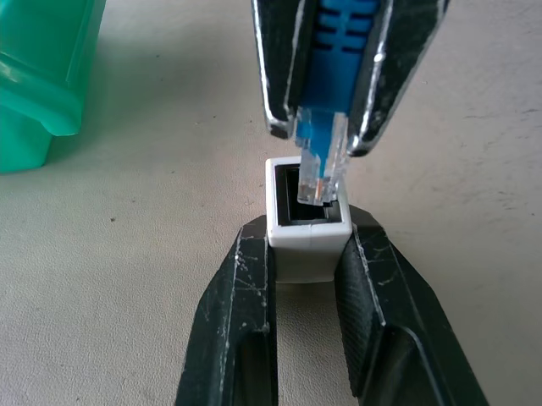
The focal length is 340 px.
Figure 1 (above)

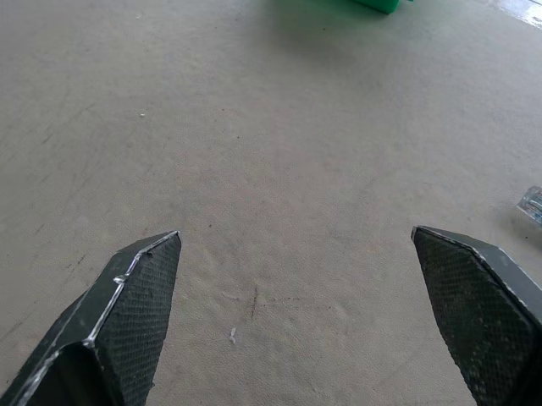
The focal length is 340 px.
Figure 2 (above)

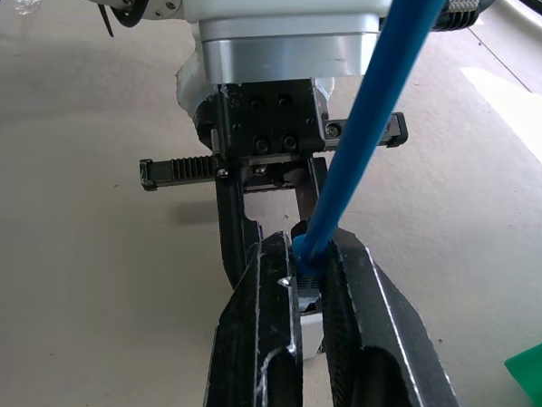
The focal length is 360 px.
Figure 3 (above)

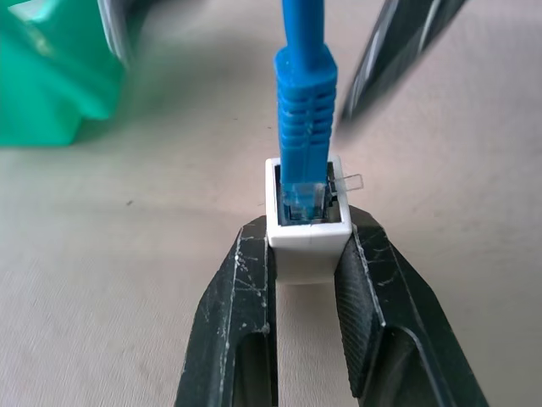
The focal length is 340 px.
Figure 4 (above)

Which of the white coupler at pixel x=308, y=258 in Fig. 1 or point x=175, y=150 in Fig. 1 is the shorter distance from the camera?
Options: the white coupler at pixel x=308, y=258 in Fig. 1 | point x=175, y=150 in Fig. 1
the white coupler at pixel x=308, y=258 in Fig. 1
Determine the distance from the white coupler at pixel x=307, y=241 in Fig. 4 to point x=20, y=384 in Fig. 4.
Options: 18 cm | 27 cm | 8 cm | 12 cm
8 cm
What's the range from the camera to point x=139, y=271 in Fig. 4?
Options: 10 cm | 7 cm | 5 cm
10 cm
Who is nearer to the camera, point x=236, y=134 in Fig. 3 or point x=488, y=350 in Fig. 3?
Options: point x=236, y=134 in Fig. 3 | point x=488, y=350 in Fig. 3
point x=236, y=134 in Fig. 3
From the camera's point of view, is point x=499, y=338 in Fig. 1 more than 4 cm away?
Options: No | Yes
Yes
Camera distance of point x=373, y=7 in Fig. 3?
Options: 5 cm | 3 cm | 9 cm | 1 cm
9 cm
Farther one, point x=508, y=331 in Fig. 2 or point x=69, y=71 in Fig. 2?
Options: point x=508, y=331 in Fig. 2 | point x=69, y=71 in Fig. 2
point x=69, y=71 in Fig. 2
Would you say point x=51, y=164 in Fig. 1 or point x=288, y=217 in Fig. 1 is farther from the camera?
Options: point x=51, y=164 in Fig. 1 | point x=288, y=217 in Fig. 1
point x=51, y=164 in Fig. 1
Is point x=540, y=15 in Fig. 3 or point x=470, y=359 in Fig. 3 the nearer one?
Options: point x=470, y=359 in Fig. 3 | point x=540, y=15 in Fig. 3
point x=470, y=359 in Fig. 3
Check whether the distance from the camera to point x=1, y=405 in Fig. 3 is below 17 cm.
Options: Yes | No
Yes
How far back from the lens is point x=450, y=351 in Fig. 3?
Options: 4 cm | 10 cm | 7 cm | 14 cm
14 cm
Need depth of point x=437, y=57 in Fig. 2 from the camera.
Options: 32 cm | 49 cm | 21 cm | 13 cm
21 cm
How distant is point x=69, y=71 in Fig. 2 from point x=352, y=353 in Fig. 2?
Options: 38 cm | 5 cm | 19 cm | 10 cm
19 cm
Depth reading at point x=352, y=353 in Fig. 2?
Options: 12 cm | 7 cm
12 cm
